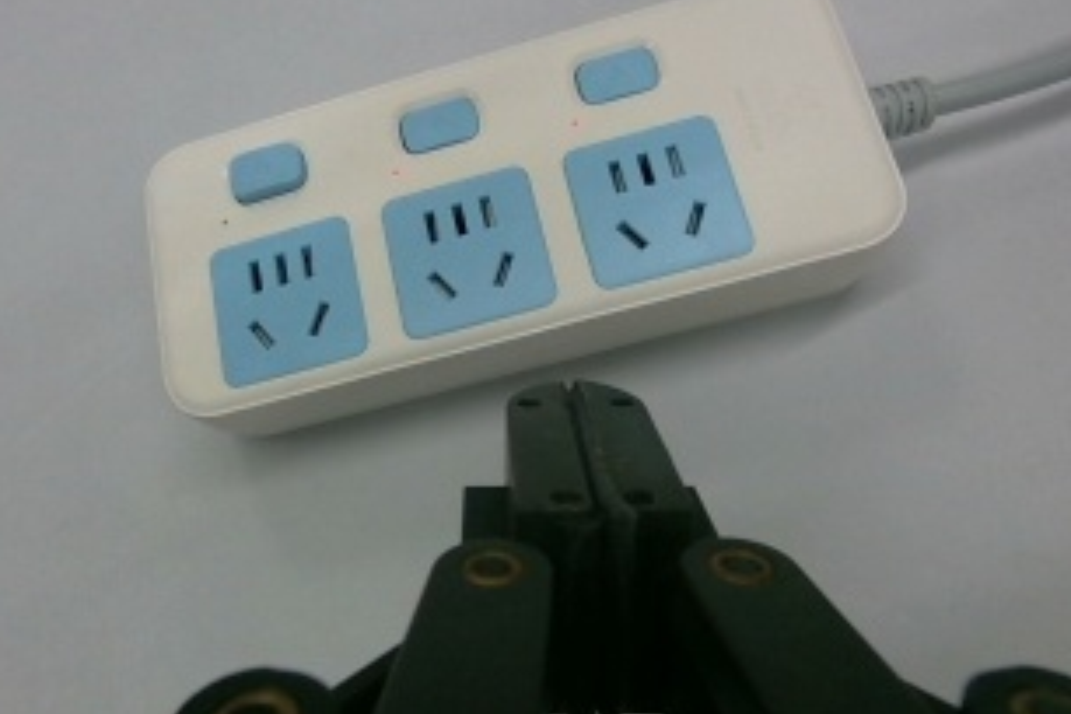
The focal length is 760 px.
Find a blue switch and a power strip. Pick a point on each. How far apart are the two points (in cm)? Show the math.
Blue switch: at (267, 173), depth ≈ 17.6 cm
Power strip: at (614, 187), depth ≈ 16.5 cm
Difference across the image ≈ 7.9 cm
Depth difference = 17.6 − 16.5 = 1.1 cm
Total distance = √(difference across the image² + depth difference²) = √(7.9² + 1.1²) = 8.0 cm
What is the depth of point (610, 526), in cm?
8.0
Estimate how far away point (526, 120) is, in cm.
17.2
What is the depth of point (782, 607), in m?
0.07
